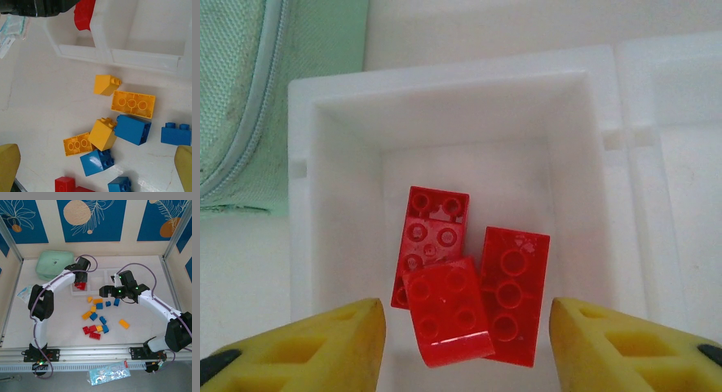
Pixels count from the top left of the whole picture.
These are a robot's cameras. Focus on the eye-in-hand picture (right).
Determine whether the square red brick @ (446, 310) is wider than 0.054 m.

no

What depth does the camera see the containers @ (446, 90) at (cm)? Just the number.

11.8

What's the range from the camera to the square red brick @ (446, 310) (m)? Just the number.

0.137

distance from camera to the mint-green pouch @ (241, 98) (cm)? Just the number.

11.0

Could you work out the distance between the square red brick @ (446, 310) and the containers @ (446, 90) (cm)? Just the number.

9.0

